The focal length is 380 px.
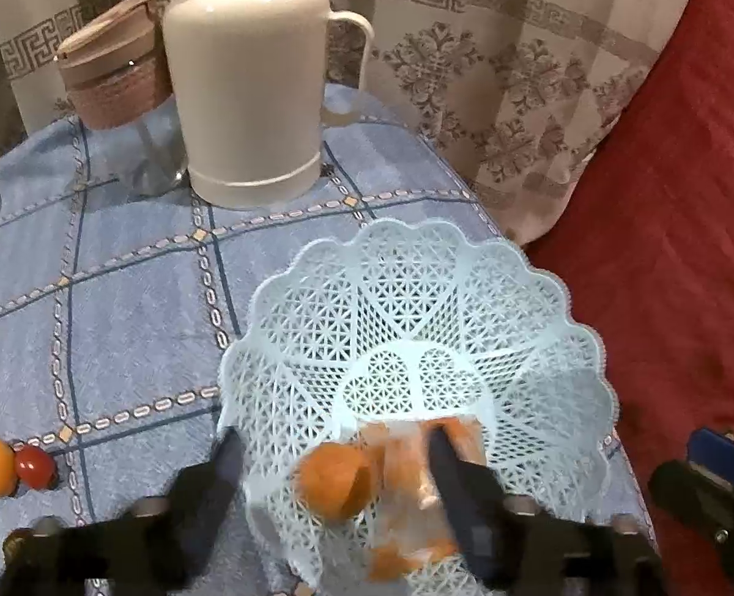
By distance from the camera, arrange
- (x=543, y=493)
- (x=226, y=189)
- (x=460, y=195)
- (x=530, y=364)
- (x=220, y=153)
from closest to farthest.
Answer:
(x=543, y=493) → (x=530, y=364) → (x=220, y=153) → (x=226, y=189) → (x=460, y=195)

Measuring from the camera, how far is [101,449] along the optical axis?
0.17m

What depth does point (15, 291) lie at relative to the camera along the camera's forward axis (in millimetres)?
218

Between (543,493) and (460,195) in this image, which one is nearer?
(543,493)

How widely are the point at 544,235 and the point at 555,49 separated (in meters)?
0.62

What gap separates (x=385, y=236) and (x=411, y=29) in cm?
35.6

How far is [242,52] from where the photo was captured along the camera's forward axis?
190 millimetres

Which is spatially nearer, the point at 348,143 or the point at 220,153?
the point at 220,153

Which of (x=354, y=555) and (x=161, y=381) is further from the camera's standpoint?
(x=161, y=381)

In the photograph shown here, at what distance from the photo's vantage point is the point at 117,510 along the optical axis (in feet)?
0.52

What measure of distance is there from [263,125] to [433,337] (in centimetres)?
19.1

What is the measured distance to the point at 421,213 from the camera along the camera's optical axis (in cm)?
31.8

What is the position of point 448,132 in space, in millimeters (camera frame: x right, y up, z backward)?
(157, 314, -657)

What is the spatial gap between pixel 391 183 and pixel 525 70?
39.8 centimetres

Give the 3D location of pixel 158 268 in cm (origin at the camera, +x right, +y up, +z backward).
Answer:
(-15.4, 2.5, -24.9)

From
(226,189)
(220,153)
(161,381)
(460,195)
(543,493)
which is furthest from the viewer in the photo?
(460,195)

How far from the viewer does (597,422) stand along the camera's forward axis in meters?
0.18

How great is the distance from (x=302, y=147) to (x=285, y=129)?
0.094ft

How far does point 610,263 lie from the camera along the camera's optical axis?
815 mm

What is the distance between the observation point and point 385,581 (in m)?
0.13

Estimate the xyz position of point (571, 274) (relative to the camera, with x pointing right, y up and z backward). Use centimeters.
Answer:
(56.7, 7.7, -93.5)

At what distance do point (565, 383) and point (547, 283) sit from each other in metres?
0.06

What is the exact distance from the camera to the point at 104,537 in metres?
0.05
